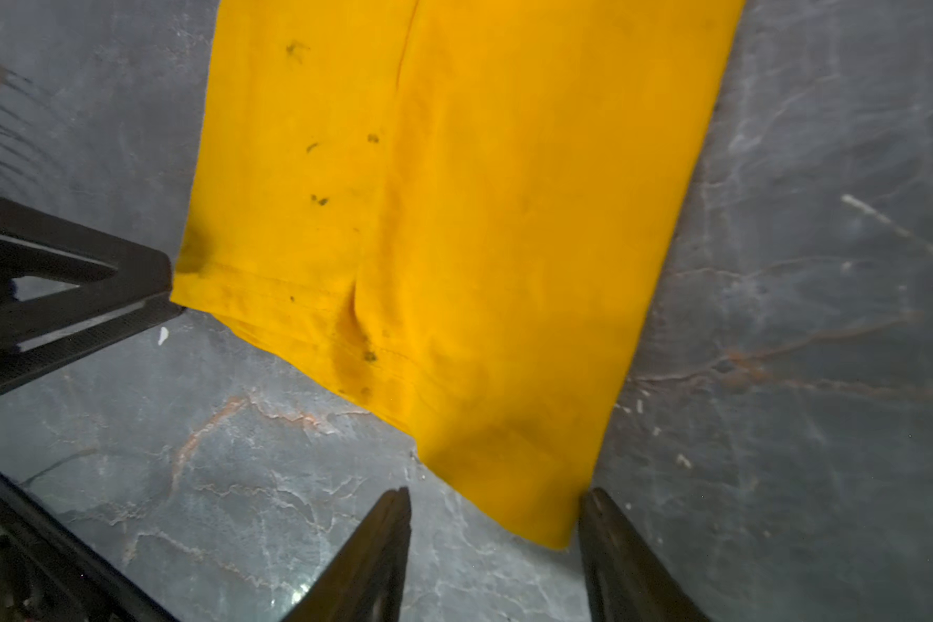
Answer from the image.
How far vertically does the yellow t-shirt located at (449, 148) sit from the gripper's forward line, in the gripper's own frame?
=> up: 3.1 inches
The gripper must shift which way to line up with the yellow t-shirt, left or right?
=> left
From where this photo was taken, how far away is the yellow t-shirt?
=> 4.3 inches
